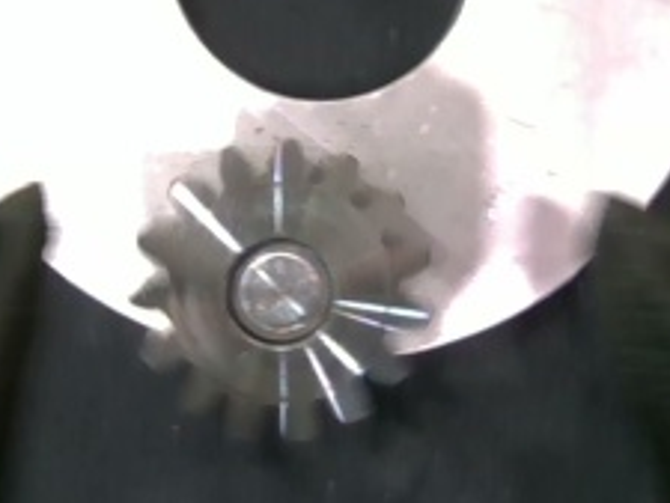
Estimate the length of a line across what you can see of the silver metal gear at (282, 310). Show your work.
Real size ≈ 3.6 cm
Endpoints: (272, 407), (300, 146)
Size in the image = √((300 - 272)² + (407 - 146)²) = 262 px
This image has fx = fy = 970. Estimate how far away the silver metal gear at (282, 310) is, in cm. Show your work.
Depth = focal length × real size / size in the image = 970 × 3.6 / 262 = 13.3 cm
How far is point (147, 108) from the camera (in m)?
0.156
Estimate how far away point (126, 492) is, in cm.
17.1
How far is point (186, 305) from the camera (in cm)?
12.9
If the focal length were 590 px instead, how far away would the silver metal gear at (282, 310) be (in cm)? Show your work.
Depth = focal length × real size / size in the image = 590 × 3.6 / 262 = 8.1 cm
